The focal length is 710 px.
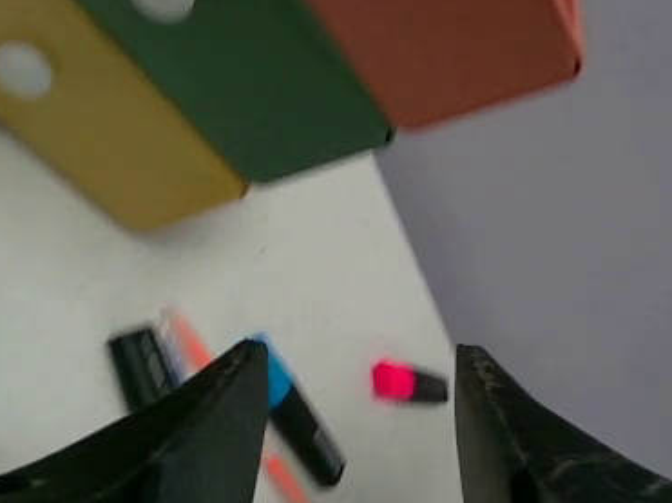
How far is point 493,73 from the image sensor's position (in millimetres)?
247

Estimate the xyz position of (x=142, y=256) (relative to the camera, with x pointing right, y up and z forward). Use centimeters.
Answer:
(-9.4, -0.3, 35.4)

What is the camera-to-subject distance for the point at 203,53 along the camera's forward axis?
0.260 meters

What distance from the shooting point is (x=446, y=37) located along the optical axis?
0.782ft

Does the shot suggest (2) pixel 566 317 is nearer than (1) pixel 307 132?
No

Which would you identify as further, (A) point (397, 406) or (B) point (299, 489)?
(A) point (397, 406)

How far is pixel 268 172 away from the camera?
0.301 m

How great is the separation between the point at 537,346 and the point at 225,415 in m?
0.591

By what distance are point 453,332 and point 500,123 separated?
21.0cm

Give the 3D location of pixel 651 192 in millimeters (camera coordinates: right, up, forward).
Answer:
(260, 48, 570)

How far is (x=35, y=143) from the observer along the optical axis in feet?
1.022

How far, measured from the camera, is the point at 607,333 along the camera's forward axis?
63.0 centimetres

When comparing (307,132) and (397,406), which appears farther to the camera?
(397,406)

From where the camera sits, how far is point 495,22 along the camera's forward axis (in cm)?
23.1

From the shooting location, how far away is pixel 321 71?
0.842 ft

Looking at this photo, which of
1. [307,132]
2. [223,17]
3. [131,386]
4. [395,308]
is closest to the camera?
[223,17]

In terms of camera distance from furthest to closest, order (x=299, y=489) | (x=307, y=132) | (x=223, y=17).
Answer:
(x=299, y=489), (x=307, y=132), (x=223, y=17)

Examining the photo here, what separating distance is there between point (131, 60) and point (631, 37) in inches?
16.22

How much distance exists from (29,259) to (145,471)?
24.4cm

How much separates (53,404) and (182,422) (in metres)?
0.218

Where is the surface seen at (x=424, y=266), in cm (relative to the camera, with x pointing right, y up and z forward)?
(8.5, -1.5, 67.0)

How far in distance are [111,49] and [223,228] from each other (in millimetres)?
159

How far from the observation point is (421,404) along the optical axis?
558 mm
